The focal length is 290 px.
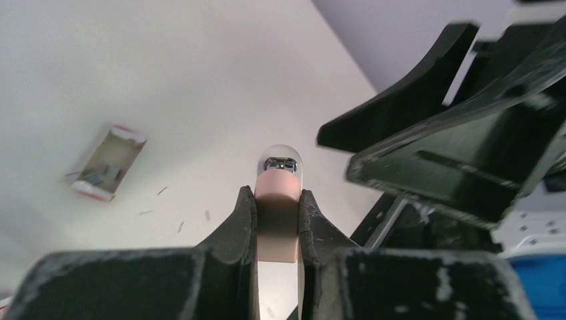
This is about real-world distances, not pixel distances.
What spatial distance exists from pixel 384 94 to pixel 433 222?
30.9 centimetres

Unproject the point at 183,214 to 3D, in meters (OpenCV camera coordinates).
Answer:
(-0.116, 0.059, 0.326)

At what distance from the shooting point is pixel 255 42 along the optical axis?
1.634 feet

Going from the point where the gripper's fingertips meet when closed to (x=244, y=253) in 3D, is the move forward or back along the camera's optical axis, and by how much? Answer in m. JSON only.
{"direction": "back", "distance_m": 0.078}

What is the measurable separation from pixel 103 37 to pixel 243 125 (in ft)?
0.668

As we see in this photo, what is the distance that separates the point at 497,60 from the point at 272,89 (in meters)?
0.353

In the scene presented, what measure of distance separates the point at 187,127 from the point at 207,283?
0.361 metres

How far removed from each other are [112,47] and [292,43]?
1.030ft

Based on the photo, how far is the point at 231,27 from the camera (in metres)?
0.480

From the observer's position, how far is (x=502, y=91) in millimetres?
125

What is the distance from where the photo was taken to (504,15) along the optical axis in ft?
1.674

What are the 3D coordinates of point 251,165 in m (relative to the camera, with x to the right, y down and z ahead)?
(-0.046, 0.004, 0.400)

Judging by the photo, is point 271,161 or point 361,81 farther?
point 361,81

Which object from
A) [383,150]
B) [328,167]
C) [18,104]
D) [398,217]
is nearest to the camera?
[383,150]

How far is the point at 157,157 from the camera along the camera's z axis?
13.15 inches

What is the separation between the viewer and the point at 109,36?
0.357 meters

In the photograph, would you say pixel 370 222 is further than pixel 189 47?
Yes

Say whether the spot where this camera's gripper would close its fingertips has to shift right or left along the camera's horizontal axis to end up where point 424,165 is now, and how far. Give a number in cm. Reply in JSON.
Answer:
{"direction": "right", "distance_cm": 6.9}

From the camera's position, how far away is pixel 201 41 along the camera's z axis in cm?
43.3

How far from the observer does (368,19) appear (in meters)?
0.650

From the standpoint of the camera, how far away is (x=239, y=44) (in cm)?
47.5

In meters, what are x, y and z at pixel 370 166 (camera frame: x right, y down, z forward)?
(0.039, 0.002, 0.133)

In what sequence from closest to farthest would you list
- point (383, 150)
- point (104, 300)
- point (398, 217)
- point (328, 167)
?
1. point (104, 300)
2. point (383, 150)
3. point (328, 167)
4. point (398, 217)

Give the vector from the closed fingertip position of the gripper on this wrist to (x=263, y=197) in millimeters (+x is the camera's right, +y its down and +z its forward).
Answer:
(-7, -2, -26)

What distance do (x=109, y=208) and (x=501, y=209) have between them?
322 millimetres

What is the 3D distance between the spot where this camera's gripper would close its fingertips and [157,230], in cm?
21.3

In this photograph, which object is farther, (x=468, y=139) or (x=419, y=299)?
(x=468, y=139)
